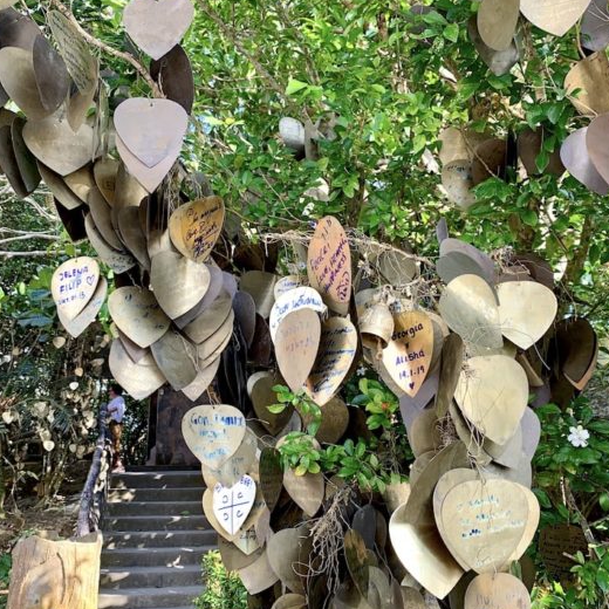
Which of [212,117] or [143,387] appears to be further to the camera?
[212,117]

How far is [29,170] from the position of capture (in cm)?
100

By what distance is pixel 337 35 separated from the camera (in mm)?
2336

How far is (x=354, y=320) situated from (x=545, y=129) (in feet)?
2.14

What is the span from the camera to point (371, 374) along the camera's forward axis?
1.78m

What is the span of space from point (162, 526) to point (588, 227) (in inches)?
204

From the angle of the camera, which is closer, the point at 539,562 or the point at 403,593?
the point at 403,593

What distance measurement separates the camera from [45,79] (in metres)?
0.89

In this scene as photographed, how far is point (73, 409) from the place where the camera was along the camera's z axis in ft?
22.4

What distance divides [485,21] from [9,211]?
5.76 metres

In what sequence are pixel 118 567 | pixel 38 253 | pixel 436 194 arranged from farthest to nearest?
pixel 118 567 → pixel 38 253 → pixel 436 194

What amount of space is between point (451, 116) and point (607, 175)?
130 centimetres

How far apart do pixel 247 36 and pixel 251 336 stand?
6.31 ft

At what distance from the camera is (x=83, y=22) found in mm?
2386

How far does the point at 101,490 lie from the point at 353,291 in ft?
19.1

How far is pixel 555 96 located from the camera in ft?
4.47

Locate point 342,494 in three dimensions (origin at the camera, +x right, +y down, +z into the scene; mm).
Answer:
(64, 320, 1189)

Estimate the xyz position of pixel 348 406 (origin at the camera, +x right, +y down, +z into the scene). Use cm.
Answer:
(9, 22, 151)

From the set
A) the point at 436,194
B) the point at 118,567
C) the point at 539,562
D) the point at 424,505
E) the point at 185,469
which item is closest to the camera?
the point at 424,505

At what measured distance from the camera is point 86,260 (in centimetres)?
102

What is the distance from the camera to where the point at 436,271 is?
39.4 inches

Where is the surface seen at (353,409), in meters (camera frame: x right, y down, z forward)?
(0.10, 0.22, 1.51)

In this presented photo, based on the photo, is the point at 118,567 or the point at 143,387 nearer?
the point at 143,387
